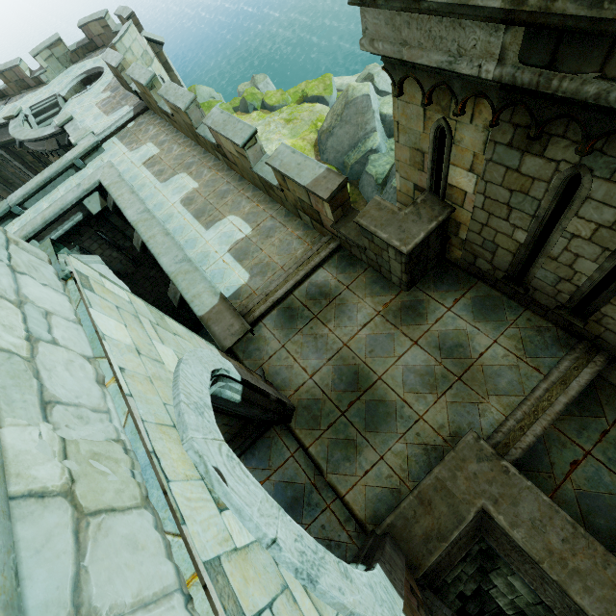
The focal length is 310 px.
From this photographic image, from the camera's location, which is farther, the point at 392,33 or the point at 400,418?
the point at 400,418

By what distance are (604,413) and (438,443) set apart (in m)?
2.59

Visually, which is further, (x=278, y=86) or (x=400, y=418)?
(x=278, y=86)

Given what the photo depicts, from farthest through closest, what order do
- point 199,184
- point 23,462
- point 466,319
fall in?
point 199,184 → point 466,319 → point 23,462

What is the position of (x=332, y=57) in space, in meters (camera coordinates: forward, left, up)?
(56.19, -4.48, 45.74)

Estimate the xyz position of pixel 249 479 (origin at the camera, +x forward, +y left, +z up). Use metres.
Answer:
(2.04, 0.39, -1.14)

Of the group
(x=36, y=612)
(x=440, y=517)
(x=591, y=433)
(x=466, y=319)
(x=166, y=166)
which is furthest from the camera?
(x=166, y=166)

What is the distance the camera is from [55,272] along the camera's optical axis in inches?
92.4

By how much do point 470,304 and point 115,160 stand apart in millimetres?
15635

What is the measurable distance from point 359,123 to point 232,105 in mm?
17294

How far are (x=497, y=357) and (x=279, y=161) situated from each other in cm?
635

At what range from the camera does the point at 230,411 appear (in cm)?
497

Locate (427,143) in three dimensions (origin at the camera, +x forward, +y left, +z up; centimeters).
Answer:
(500, -195, 266)

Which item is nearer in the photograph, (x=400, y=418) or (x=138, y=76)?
(x=400, y=418)

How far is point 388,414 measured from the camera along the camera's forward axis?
18.7ft

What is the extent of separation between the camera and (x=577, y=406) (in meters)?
5.03

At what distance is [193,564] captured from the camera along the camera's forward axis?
135 centimetres

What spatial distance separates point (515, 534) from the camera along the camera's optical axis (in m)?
4.06

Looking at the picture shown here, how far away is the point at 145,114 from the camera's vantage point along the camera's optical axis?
49.9ft

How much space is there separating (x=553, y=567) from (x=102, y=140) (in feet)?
67.2

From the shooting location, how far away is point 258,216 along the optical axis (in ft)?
31.1

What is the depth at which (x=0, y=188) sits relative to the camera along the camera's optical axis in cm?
2425

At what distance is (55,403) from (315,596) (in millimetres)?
1780
